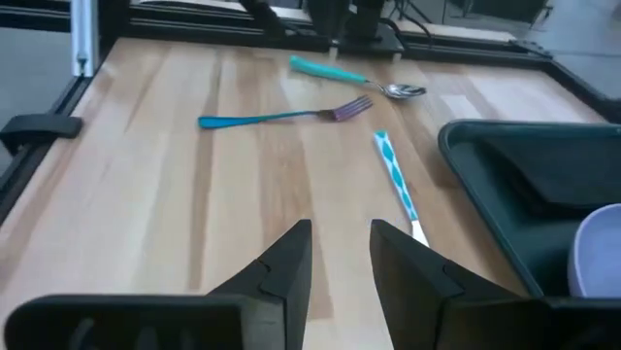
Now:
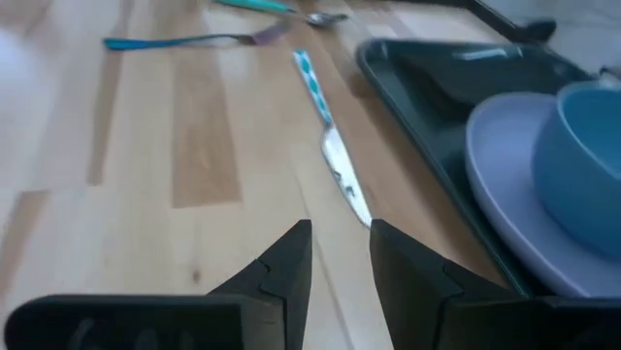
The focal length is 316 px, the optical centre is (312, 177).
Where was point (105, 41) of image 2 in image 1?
[198, 120]
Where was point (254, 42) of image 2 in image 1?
[334, 117]
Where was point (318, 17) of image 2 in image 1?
[396, 90]
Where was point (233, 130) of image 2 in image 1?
[319, 229]
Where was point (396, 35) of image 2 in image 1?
[474, 109]
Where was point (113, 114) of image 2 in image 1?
[206, 205]
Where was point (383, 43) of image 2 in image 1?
[465, 124]
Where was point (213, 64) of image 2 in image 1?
[297, 146]
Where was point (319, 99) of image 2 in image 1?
[404, 194]
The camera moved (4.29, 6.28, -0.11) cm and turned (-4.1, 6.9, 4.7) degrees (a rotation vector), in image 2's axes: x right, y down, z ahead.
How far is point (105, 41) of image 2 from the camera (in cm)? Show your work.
In image 1: (198, 120)
Lens distortion: small
With the camera's turn undone = (198, 120) rotated by (4.1, -6.9, -4.7) degrees = (145, 104)
Parallax in y = 104 - 41 = 63 px
Pixels from centre = 104 - 177 = -73 px
Depth = (focal length × move down - pixels from centre × move ahead) / parallax = (316 × 6.28 - (-73) × (-0.11)) / 63 = (1984.48 - 8.03) / 63 = 1976.45 / 63 = 31.4 cm
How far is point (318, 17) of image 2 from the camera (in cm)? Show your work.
In image 1: (396, 90)
Lens distortion: small
With the camera's turn undone = (396, 90) rotated by (4.1, -6.9, -4.7) degrees = (350, 62)
Parallax in y = 62 - 17 = 45 px
Pixels from centre = 62 - 177 = -115 px
Depth = (focal length × move down - pixels from centre × move ahead) / parallax = (316 × 6.28 - (-115) × (-0.11)) / 45 = (1984.48 - 12.65) / 45 = 1971.83 / 45 = 43.8 cm
